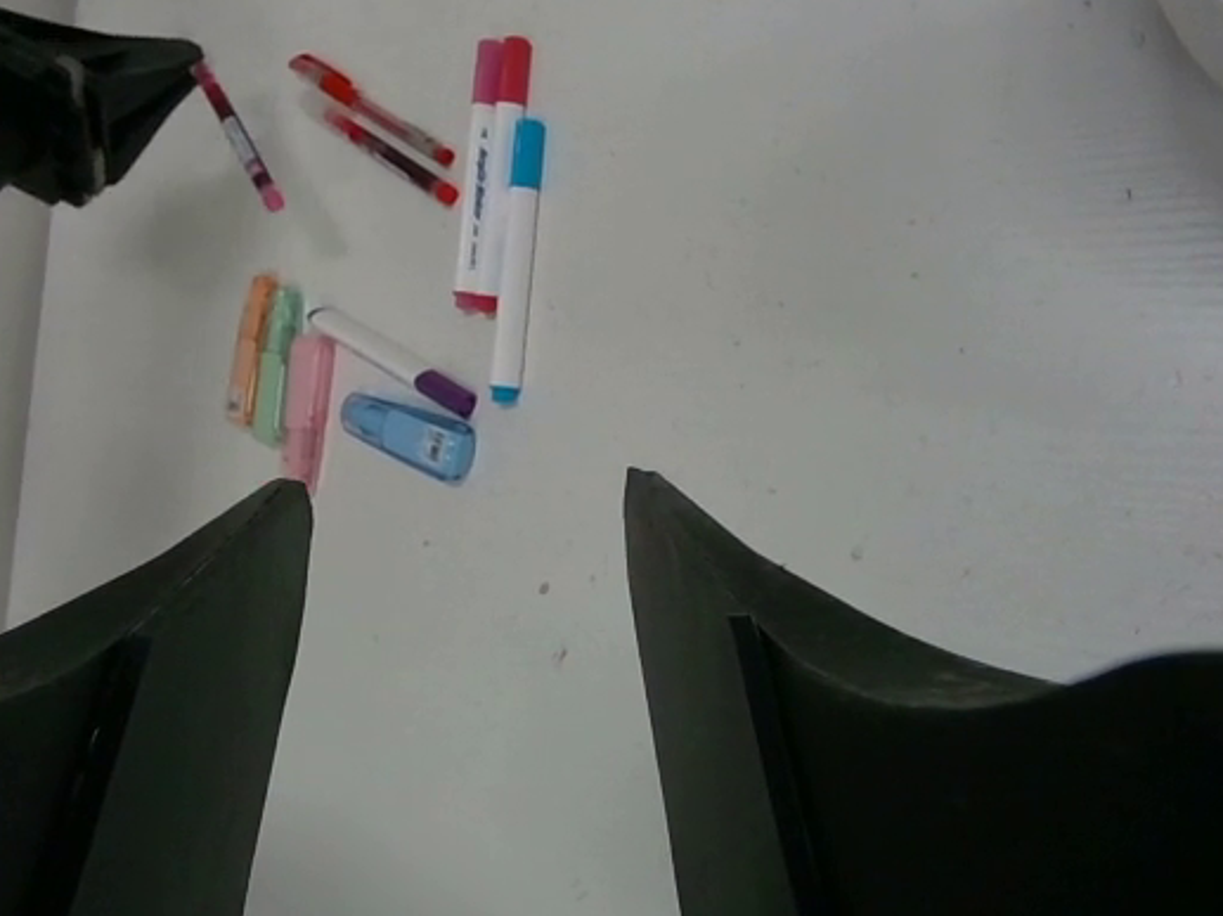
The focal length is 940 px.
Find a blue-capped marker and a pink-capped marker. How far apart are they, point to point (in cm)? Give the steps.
Blue-capped marker: at (523, 195), depth ≈ 40.0 cm
Pink-capped marker: at (471, 297), depth ≈ 41.5 cm
Difference across the image ≈ 4.8 cm
Depth difference = 41.5 - 40.0 = 1.5 cm
Straight-line distance = sqrt(difference across the image^2 + depth difference^2) = sqrt(4.8^2 + 1.5^2) = 5.0 cm
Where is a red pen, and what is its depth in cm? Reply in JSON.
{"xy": [313, 69], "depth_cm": 50.9}
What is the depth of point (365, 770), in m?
0.439
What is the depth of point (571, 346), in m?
0.383
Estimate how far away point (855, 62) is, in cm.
31.5
